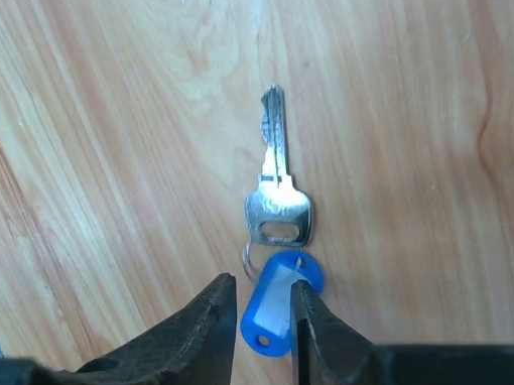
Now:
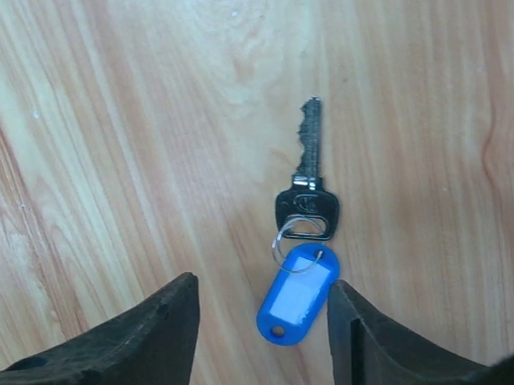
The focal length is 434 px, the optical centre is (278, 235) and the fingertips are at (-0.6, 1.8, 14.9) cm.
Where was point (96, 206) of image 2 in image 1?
[81, 210]
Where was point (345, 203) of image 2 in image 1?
[319, 204]
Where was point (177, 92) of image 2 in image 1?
[138, 91]
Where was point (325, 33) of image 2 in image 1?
[278, 12]
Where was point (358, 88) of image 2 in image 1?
[321, 71]
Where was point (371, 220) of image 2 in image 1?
[350, 222]
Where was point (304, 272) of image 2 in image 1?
[285, 281]
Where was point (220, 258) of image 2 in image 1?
[198, 262]
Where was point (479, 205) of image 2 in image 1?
[478, 204]
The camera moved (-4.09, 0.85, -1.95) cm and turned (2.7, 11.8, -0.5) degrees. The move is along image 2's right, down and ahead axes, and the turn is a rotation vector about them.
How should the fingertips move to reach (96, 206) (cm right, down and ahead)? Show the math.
In image 1: (81, 210)
Lens distortion: small
With the camera's turn undone = (81, 210) rotated by (-2.7, -11.8, 0.5) degrees = (-39, 226)
Parallax in x = -39 - 96 = -135 px
Pixels from centre = -39 - 278 = -317 px
Depth = (focal length × move right - pixels from centre × move ahead) / parallax = (434 × (-4.09) - (-317) × (-1.95)) / (-135) = (-1775.06 - 618.15) / (-135) = -2393.21 / (-135) = 17.7 cm
Right of the camera = (x - centre x) × depth / focal length = (96 - 278) × 17.7 / 434 = -7.4 cm
Down from the camera = (y - centre y) × depth / focal length = (206 - 235) × 17.7 / 434 = -1.2 cm
From the fingertips = (right, down, depth) - fingertips = (-7.4, -1.2, 17.7) - (-0.6, 1.8, 14.9) = (-6.8, -3.0, 2.8) cm
Between the fingers? no
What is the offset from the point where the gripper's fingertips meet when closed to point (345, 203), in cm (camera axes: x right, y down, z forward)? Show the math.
In image 1: (319, 204)
Lens distortion: small
With the camera's turn undone = (319, 204) rotated by (-2.7, -11.8, 0.5) degrees = (229, 225)
Parallax in x = 229 - 345 = -116 px
Pixels from centre = 229 - 278 = -49 px
Depth = (focal length × move right - pixels from centre × move ahead) / parallax = (434 × (-4.09) - (-49) × (-1.95)) / (-116) = (-1775.06 - 95.55) / (-116) = -1870.61 / (-116) = 16.1 cm
Right of the camera = (x - centre x) × depth / focal length = (345 - 278) × 16.1 / 434 = 2.5 cm
Down from the camera = (y - centre y) × depth / focal length = (203 - 235) × 16.1 / 434 = -1.2 cm
From the fingertips = (right, down, depth) - fingertips = (2.5, -1.2, 16.1) - (-0.6, 1.8, 14.9) = (3.1, -3.0, 1.2) cm
Between the fingers? no
